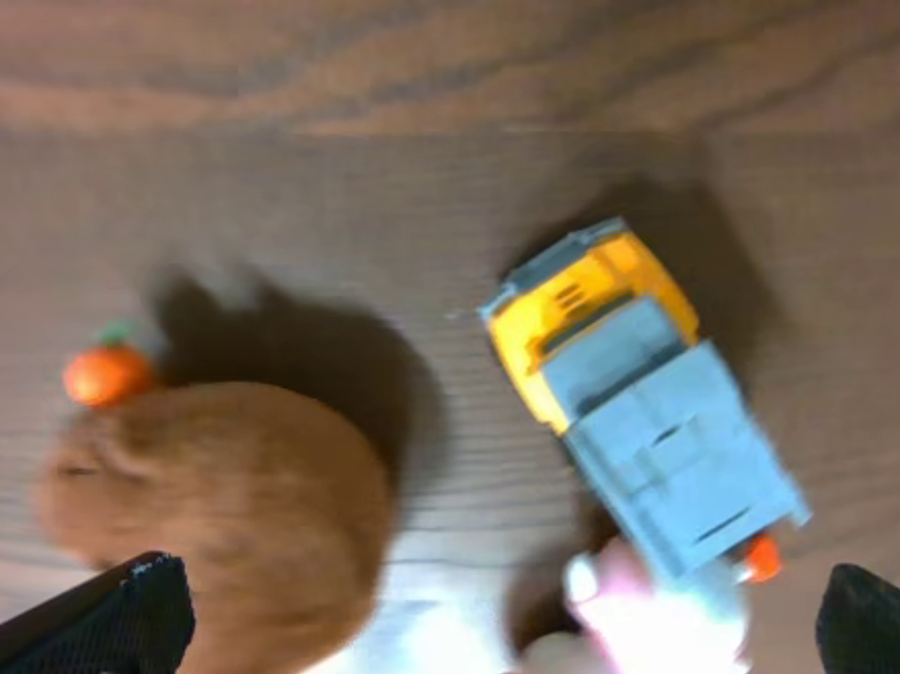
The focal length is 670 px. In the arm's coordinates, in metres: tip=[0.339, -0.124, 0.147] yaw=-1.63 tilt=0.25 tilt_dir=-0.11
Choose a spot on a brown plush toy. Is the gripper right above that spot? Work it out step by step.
Brown plush toy: pixel (220, 473)
Where the gripper would land: (491, 386)
Error right in the picture ≈ -0.078 m
Error up in the picture ≈ -0.014 m
Picture right, in the arm's axes = (cos(yaw), sin(yaw)) = (cos(-1.63), sin(-1.63)) = (-0.059, -0.998)
Picture up, in the arm's axes = (-sin(yaw), cos(yaw)) = (0.998, -0.059)
Move = error right × picture right + error up × picture up = -0.078 × (-0.059, -0.998) + (-0.014) × (0.998, -0.059) = (-0.009, 0.079) m
New position = tip + move = (0.339, -0.124) + (-0.009, 0.079) = (0.330, -0.045) m
Length of the move = √((-0.009)² + 0.079²) = 0.080 m
Lined up (within 0.02 m)? 0.080 ≥ 0.02, so no
